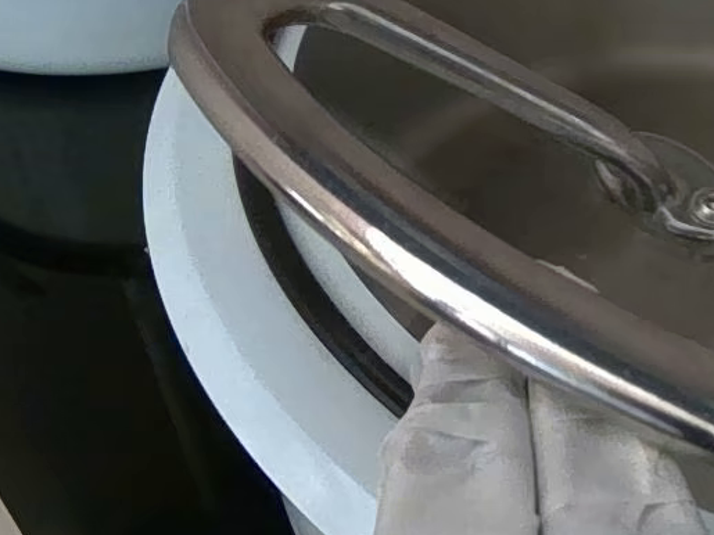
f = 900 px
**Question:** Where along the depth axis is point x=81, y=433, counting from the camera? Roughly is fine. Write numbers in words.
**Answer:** thirty centimetres

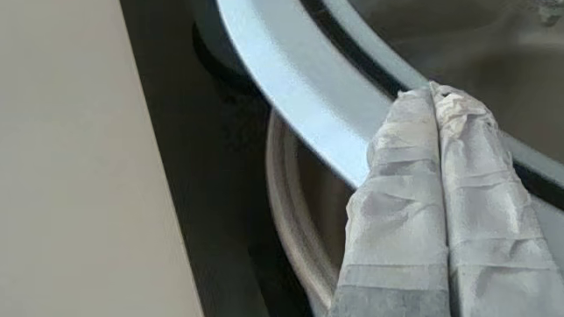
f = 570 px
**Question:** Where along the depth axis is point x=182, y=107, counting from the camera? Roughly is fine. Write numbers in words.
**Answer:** forty-five centimetres

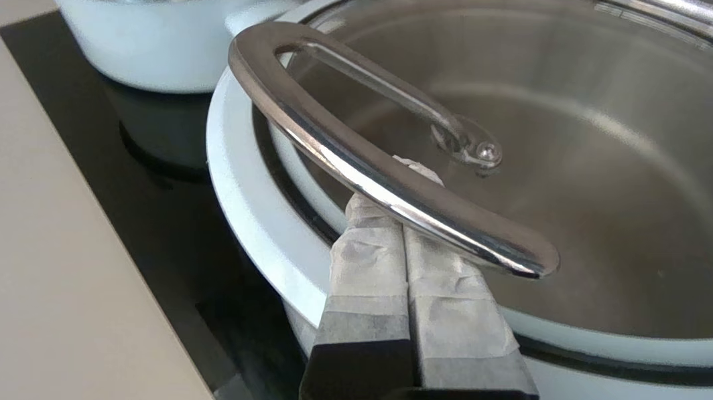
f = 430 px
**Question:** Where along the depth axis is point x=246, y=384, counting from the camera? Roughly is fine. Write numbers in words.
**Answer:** twenty-six centimetres

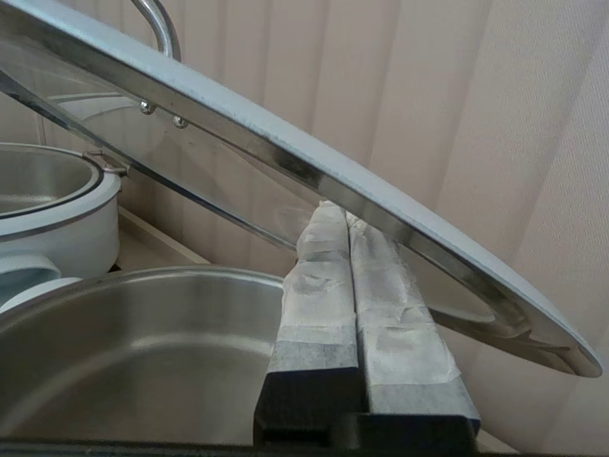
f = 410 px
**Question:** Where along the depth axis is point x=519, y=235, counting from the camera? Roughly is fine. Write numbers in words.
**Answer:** thirty-one centimetres

